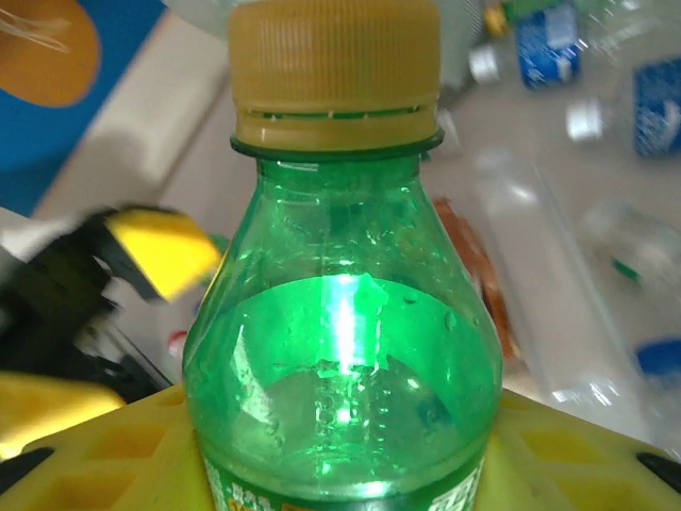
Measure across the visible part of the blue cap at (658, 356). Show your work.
Real size ≈ 2.1 cm
Edge pixels: (658, 340), (658, 376)
Size in pixels = 376 - 340 = 36 px
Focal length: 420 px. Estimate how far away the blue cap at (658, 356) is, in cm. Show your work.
Depth = focal length × real size / size in pixels = 420 × 2.1 / 36 = 24.5 cm
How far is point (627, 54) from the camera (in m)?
0.340
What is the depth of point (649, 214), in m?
0.303
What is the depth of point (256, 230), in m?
0.067
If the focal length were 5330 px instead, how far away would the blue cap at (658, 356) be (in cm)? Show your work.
Depth = focal length × real size / size in pixels = 5330 × 2.1 / 36 = 310.9 cm
